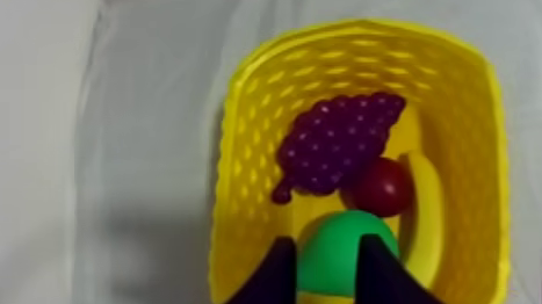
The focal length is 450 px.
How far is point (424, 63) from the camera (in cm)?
34.1
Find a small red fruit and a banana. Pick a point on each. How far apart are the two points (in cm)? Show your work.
Small red fruit: at (381, 186), depth ≈ 34.5 cm
Banana: at (427, 219), depth ≈ 33.0 cm
Difference across the image ≈ 4.2 cm
Depth difference = 34.5 − 33.0 = 1.5 cm
Distance = √(difference across the image² + depth difference²) = √(4.2² + 1.5²) = 4.5 cm
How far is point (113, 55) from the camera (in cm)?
49.9
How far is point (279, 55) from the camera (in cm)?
33.2
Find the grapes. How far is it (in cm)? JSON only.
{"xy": [338, 143], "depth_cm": 36.5}
